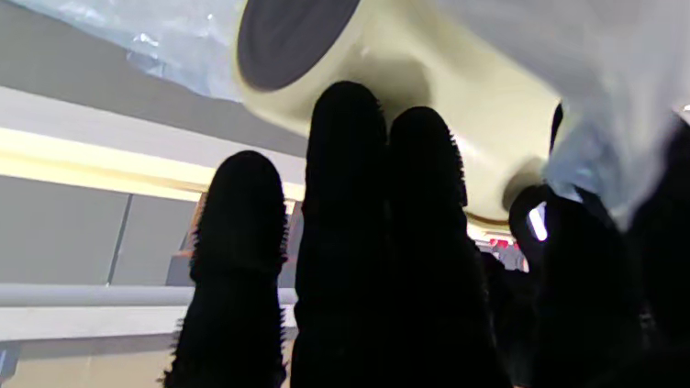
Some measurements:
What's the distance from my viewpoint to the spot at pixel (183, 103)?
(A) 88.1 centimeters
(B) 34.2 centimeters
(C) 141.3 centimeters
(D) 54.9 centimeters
D
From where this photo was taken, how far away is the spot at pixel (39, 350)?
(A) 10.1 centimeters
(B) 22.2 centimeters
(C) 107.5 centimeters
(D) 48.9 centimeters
D
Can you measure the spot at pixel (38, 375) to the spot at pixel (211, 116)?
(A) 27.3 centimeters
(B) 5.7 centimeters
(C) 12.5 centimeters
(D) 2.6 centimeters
A
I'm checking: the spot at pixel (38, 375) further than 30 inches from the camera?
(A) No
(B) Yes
A
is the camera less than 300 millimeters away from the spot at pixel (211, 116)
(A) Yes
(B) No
B
